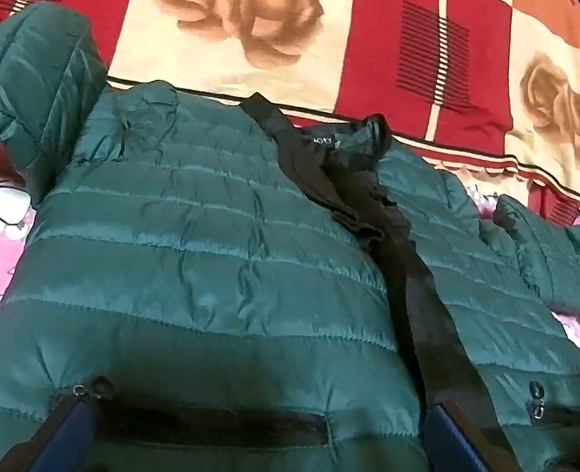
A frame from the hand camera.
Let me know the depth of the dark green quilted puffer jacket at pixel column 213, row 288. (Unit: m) 0.189 meters
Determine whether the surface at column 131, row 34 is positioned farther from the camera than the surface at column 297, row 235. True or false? True
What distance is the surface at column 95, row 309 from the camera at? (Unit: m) 0.155 meters
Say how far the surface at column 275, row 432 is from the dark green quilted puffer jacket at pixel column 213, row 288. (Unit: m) 0.076 meters
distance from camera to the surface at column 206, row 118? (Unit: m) 0.375 meters
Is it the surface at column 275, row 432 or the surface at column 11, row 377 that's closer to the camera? The surface at column 11, row 377
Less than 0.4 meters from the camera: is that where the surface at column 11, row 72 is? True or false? True
